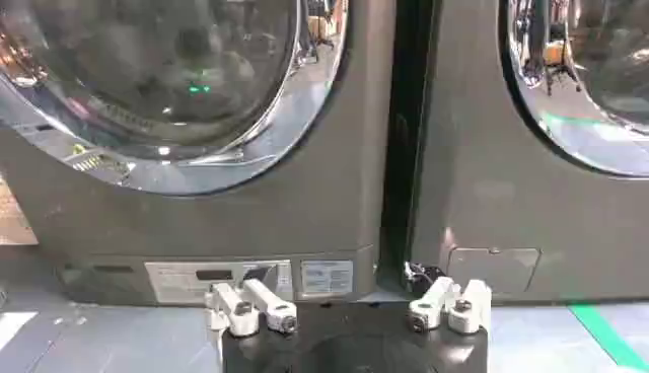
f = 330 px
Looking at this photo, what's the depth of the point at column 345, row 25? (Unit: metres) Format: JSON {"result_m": 0.386}
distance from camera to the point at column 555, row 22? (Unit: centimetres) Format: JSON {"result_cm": 38.7}
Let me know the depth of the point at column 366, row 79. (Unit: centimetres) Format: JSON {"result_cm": 41.9}
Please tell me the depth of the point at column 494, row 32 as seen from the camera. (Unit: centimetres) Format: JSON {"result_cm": 39.0}
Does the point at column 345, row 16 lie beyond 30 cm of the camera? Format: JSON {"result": true}
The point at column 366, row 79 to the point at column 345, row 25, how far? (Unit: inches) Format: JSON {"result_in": 2.7}
